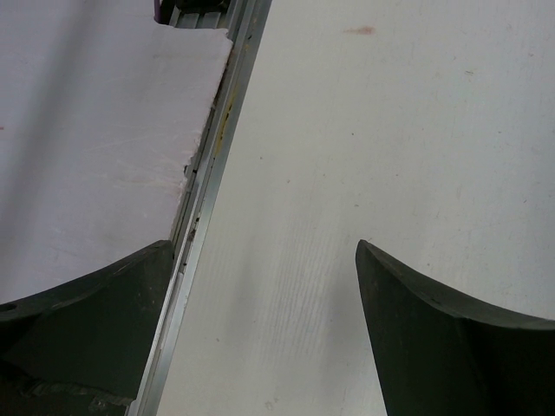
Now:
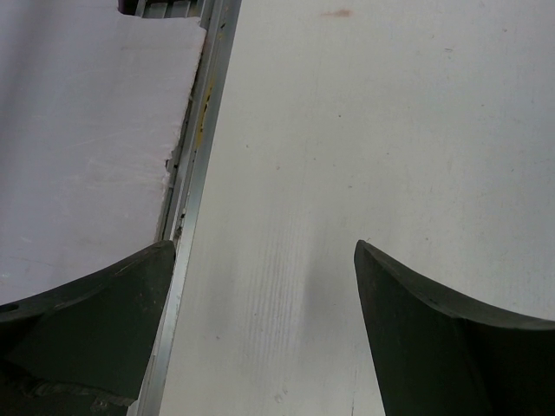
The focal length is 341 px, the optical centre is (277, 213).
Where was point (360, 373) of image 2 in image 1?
[349, 390]
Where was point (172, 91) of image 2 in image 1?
[196, 99]
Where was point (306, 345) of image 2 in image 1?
[300, 357]
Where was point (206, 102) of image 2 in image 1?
[228, 111]
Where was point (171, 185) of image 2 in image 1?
[188, 190]
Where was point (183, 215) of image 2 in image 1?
[198, 219]
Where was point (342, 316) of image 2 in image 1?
[337, 333]
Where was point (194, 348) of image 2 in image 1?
[196, 347]
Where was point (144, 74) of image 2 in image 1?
[172, 82]
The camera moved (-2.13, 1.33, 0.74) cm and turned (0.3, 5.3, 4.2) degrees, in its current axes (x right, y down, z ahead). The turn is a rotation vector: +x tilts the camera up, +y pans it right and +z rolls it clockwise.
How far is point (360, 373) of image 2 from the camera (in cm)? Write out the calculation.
Same point in image 1: (349, 390)
Lens distortion: small
With the camera's turn undone = (349, 390) rotated by (-0.3, -5.3, -4.2) degrees = (329, 385)
Parallax in x = 329 - 360 = -31 px
Pixels from centre = 329 - 277 = 52 px
Depth = (focal length · move right - pixels from centre · move ahead) / parallax = (341 · (-2.13) - 52 · 0.74) / (-31) = (-726.33 - 38.48) / (-31) = -764.81 / (-31) = 24.7 cm
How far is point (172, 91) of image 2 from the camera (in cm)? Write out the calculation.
Same point in image 1: (196, 99)
Lens distortion: small
With the camera's turn undone = (196, 99) rotated by (-0.3, -5.3, -4.2) degrees = (154, 105)
Parallax in x = 154 - 172 = -18 px
Pixels from centre = 154 - 277 = -123 px
Depth = (focal length · move right - pixels from centre · move ahead) / parallax = (341 · (-2.13) - (-123) · 0.74) / (-18) = (-726.33 - (-91.02)) / (-18) = -635.31 / (-18) = 35.3 cm
